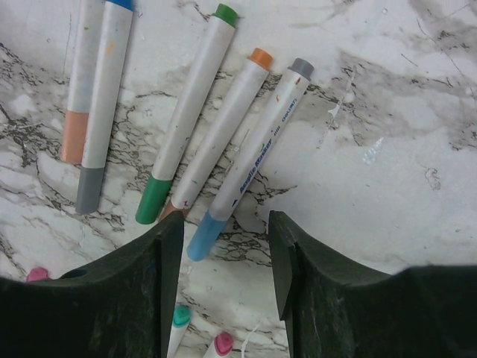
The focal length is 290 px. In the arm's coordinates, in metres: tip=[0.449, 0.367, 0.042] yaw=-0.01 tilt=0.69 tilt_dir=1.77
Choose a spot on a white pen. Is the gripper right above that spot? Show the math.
White pen: pixel (288, 92)
Going straight down, the gripper lands at: (230, 210)
Gap right in the picture ≈ 0.029 m
Gap up in the picture ≈ 0.060 m
Picture right, in the arm's axes = (cos(yaw), sin(yaw)) = (cos(-0.01), sin(-0.01)) = (1.000, -0.010)
Picture up, in the arm's axes = (-sin(yaw), cos(yaw)) = (0.010, 1.000)
Move = gap right · picture right + gap up · picture up = 0.029 · (1.000, -0.010) + 0.060 · (0.010, 1.000) = (0.030, 0.060) m
New position = tip + move = (0.449, 0.367) + (0.030, 0.060) = (0.479, 0.427) m
Length of the move = √(0.030² + 0.060²) = 0.067 m
Lined up (within 0.02 m)? 0.067 ≥ 0.02, so no
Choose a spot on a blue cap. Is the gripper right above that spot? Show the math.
Blue cap: pixel (209, 229)
Going straight down, the gripper lands at: (230, 210)
Gap right in the picture ≈ -0.012 m
Gap up in the picture ≈ -0.012 m
Picture right, in the arm's axes = (cos(yaw), sin(yaw)) = (cos(-0.01), sin(-0.01)) = (1.000, -0.010)
Picture up, in the arm's axes = (-sin(yaw), cos(yaw)) = (0.010, 1.000)
Move = gap right · picture right + gap up · picture up = -0.012 · (1.000, -0.010) + (-0.012) · (0.010, 1.000) = (-0.012, -0.012) m
New position = tip + move = (0.449, 0.367) + (-0.012, -0.012) = (0.437, 0.355) m
Length of the move = √((-0.012)² + (-0.012)²) = 0.017 m
Lined up (within 0.02 m)? 0.017 < 0.02, so yes
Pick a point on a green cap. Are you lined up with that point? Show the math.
Green cap: pixel (156, 190)
Going straight down, the gripper lands at: (230, 210)
Gap right in the picture ≈ -0.041 m
Gap up in the picture ≈ 0.010 m
Picture right, in the arm's axes = (cos(yaw), sin(yaw)) = (cos(-0.01), sin(-0.01)) = (1.000, -0.010)
Picture up, in the arm's axes = (-sin(yaw), cos(yaw)) = (0.010, 1.000)
Move = gap right · picture right + gap up · picture up = -0.041 · (1.000, -0.010) + 0.010 · (0.010, 1.000) = (-0.041, 0.010) m
New position = tip + move = (0.449, 0.367) + (-0.041, 0.010) = (0.408, 0.377) m
Length of the move = √((-0.041)² + 0.010²) = 0.042 m
Lined up (within 0.02 m)? 0.042 ≥ 0.02, so no
